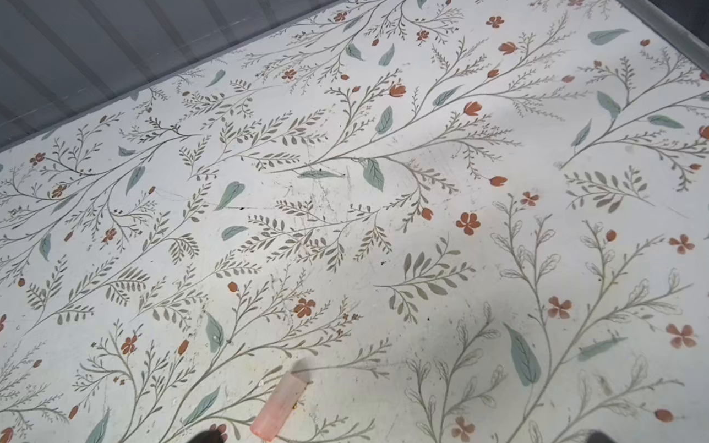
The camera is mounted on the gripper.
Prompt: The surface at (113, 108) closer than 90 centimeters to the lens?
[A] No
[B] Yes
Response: B

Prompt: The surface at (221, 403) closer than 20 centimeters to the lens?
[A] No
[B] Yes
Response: A

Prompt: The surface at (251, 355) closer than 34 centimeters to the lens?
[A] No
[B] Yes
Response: B

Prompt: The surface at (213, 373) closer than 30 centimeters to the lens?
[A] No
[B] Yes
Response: B

